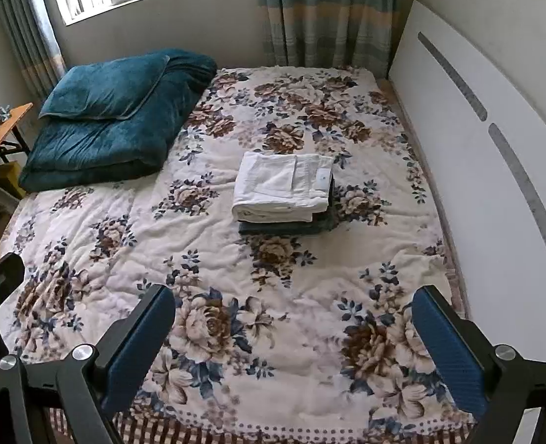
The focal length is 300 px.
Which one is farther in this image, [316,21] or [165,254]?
[316,21]

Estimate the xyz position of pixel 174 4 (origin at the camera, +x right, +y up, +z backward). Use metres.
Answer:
(-0.440, 0.916, -1.006)

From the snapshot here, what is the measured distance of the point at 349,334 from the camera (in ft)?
1.654

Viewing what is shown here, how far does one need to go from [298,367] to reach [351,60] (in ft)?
3.798

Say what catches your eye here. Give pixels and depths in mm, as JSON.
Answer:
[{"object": "white headboard", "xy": [517, 189], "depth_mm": 406}, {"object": "folded teal quilt", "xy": [112, 118], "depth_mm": 806}, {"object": "dark folded garment", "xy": [285, 228], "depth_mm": 635}, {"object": "flowered bedspread", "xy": [195, 262], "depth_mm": 619}]

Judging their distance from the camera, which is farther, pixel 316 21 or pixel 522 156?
pixel 316 21

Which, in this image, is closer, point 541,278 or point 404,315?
point 541,278

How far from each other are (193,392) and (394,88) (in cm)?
113.1

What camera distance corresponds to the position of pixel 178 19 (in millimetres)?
1060

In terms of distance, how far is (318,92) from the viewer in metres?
0.951

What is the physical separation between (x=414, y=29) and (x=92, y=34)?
145.4cm

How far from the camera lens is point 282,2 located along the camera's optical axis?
3.025ft

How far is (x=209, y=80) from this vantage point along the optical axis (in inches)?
40.57

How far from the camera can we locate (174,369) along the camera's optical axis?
0.486 meters

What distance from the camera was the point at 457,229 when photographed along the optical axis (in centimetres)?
59.0

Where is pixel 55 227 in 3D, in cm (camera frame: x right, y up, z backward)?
(-62.4, -2.6, -70.6)

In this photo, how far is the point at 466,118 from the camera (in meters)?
0.569

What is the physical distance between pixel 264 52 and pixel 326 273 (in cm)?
102.9
